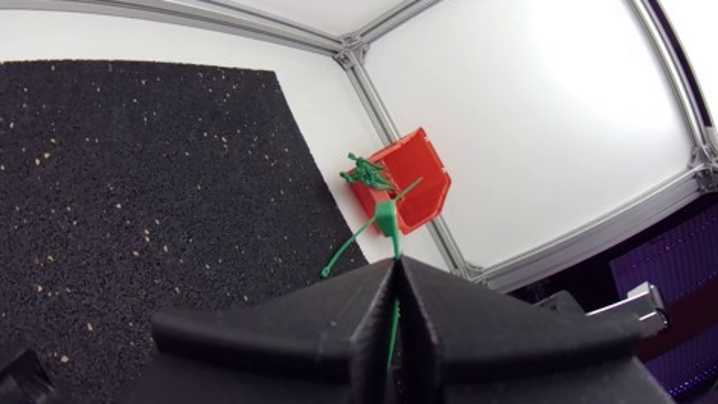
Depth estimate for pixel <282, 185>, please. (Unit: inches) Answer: 18.1 in
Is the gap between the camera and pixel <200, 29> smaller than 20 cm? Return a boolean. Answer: false
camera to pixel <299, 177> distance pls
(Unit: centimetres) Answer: 49.7 cm
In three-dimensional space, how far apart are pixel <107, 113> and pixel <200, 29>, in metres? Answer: 0.247 m
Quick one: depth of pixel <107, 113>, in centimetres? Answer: 26.3 cm
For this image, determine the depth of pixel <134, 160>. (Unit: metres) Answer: 0.280 m
